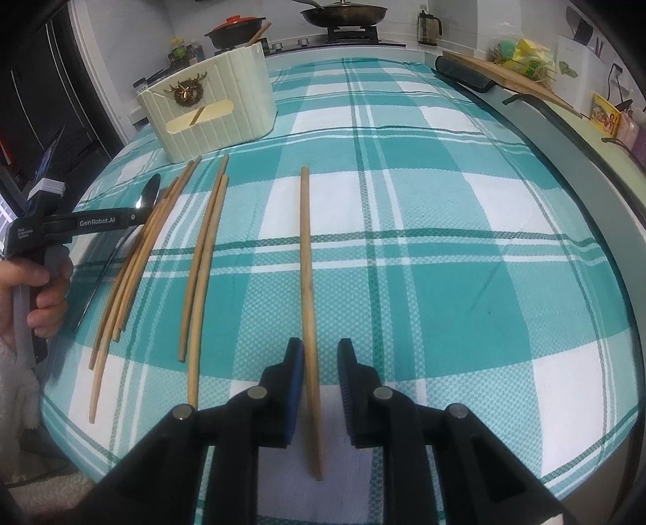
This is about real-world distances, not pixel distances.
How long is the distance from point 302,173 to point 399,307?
0.148 metres

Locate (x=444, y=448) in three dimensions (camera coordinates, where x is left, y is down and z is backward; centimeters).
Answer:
(-3.6, 4.8, -5.1)

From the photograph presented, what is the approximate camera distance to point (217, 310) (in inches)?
5.83

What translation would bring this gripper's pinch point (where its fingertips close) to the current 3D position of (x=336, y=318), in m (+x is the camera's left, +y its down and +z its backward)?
(-0.009, -0.015, -0.006)

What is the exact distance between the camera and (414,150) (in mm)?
214

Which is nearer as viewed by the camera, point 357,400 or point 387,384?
point 357,400

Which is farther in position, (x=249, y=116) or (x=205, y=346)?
(x=249, y=116)

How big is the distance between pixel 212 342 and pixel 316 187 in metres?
0.144

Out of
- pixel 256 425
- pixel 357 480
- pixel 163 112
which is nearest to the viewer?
pixel 256 425

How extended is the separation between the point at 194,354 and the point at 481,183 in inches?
10.38

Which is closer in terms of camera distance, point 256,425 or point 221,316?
point 256,425

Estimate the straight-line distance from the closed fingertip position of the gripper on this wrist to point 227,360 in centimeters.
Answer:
5.4

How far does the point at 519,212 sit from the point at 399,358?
0.552 feet

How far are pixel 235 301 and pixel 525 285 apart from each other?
0.193 meters

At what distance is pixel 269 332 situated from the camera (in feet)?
0.448

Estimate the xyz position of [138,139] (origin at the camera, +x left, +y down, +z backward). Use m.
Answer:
(0.470, -0.364, -0.441)

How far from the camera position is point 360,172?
0.202m

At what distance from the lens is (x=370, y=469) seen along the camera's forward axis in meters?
0.089

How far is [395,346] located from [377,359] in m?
0.011

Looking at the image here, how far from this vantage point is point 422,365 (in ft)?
0.375

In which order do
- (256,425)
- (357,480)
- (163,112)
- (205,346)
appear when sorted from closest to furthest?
1. (256,425)
2. (357,480)
3. (205,346)
4. (163,112)

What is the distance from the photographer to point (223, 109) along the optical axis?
22.5cm

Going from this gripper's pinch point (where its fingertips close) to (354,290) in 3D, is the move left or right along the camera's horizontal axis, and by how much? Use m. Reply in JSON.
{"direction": "right", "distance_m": 0.020}

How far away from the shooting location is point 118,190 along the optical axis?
0.291m

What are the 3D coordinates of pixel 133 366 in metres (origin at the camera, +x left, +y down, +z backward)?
(0.131, 0.062, -0.132)

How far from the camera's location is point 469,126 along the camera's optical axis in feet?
0.790

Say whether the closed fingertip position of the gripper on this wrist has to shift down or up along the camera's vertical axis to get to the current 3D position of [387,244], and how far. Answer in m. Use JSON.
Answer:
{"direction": "up", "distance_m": 0.059}
